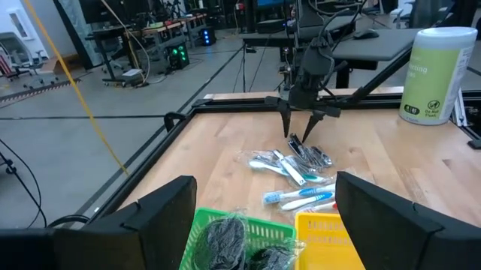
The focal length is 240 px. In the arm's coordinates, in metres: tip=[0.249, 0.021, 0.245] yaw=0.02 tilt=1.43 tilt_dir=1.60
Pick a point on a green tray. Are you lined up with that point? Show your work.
Green tray: pixel (267, 232)
Going straight down, the gripper lands: below the picture
Gap right in the picture ≈ 0.001 m
Gap up in the picture ≈ 0.149 m
Picture right, in the arm's axes = (cos(yaw), sin(yaw)) = (cos(0.02), sin(0.02)) = (1.000, 0.020)
Picture up, in the arm's axes = (-sin(yaw), cos(yaw)) = (-0.020, 1.000)
Move = gap right × picture right + gap up × picture up = 0.001 × (1.000, 0.020) + 0.149 × (-0.020, 1.000) = (-0.002, 0.149) m
Goal = tip + move = (0.249, 0.021) + (-0.002, 0.149) = (0.247, 0.170) m
Distance to move = √((-0.002)² + 0.149²) = 0.149 m
Lined up (within 0.02 m)? 0.149 ≥ 0.02, so no
